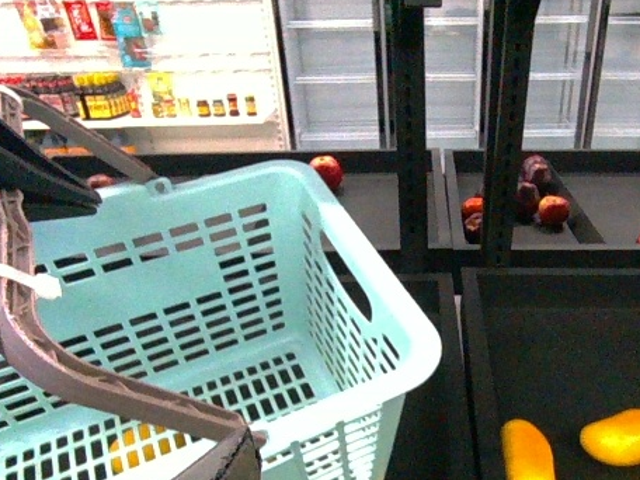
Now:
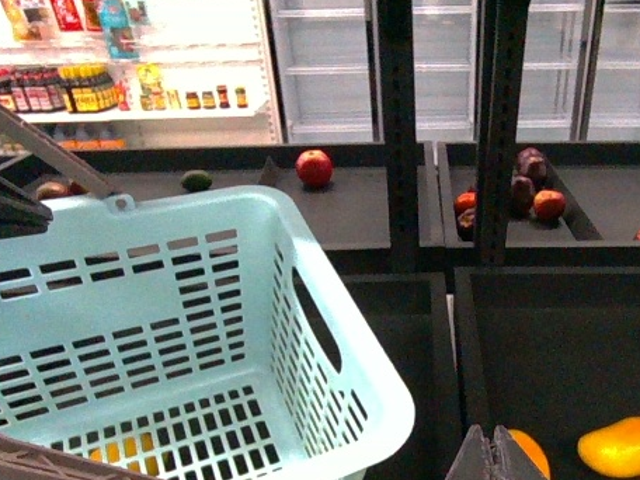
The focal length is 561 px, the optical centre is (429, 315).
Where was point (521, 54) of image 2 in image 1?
[527, 63]
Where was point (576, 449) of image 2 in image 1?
[578, 439]
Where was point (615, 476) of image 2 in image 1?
[615, 464]
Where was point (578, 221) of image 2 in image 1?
[582, 225]
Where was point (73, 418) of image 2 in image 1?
hidden
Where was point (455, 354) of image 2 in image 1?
[462, 350]
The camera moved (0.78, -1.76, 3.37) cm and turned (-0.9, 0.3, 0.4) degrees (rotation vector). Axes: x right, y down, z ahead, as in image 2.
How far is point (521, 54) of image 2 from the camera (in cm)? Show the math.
Same point in image 1: (527, 63)
Lens distortion: small
Corrected for the turn = (527, 63) rotated by (0.9, -0.3, -0.4) degrees = (523, 52)
Parallax in x = 523 - 521 = 2 px, too small to triangulate
Estimated depth ≈ 78.5 cm
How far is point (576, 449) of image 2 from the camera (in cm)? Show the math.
Same point in image 1: (578, 439)
Lens distortion: small
Corrected for the turn = (578, 439) rotated by (0.9, -0.3, -0.4) degrees = (575, 429)
Parallax in y = 429 - 449 = -20 px
Pixels from centre = 429 - 315 = 114 px
Depth = (focal length * move down - pixels from centre * move ahead) / parallax = (561 * (-1.76) - 114 * 3.37) / (-20) = (-987.36 - 384.18) / (-20) = -1371.54 / (-20) = 68.6 cm
